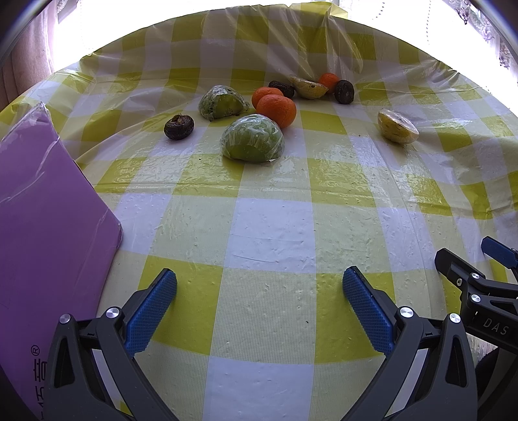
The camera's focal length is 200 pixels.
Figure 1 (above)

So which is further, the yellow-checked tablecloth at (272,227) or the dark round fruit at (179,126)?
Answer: the dark round fruit
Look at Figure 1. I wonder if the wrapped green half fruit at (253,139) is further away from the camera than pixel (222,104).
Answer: no
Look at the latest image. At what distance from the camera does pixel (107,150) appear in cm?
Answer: 20.9cm
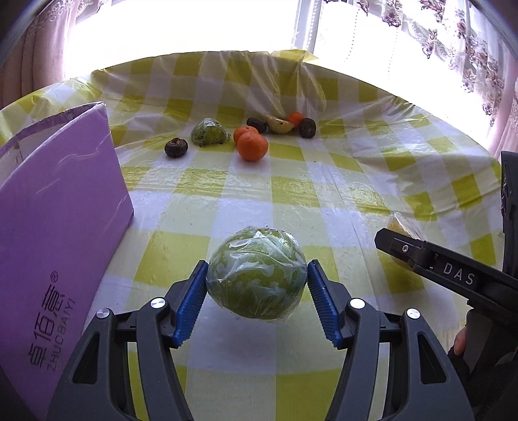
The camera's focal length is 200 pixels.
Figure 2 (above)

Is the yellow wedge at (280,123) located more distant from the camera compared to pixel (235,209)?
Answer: yes
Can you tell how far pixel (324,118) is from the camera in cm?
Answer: 40.1cm
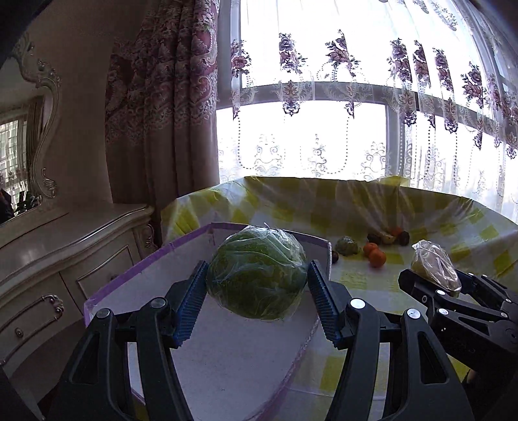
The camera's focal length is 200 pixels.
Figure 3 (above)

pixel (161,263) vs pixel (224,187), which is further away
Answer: pixel (224,187)
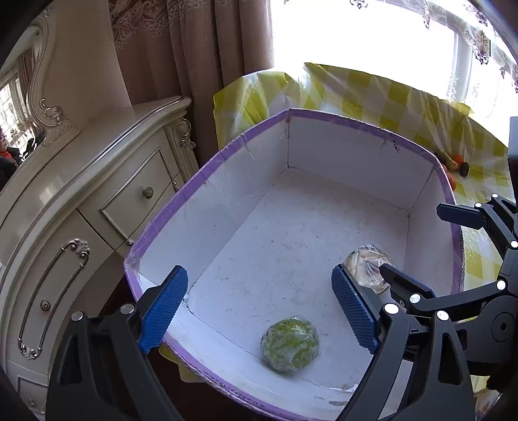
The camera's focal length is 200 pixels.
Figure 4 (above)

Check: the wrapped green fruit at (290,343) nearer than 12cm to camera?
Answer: no
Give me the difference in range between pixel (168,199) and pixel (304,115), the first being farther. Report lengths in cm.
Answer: 22.9cm
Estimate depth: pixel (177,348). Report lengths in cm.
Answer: 9.3cm
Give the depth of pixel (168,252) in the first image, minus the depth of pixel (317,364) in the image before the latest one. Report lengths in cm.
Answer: -8.6cm
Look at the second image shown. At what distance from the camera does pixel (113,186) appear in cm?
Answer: 13.3cm
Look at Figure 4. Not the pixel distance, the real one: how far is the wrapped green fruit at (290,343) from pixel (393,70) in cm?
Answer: 65.4cm
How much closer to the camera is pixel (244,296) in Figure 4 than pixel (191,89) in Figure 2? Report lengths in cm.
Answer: 11.6cm
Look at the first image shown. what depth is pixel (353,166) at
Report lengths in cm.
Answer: 17.7cm
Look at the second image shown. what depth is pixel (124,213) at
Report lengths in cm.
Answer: 15.8cm
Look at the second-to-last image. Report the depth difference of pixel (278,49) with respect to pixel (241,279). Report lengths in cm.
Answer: 44.3cm
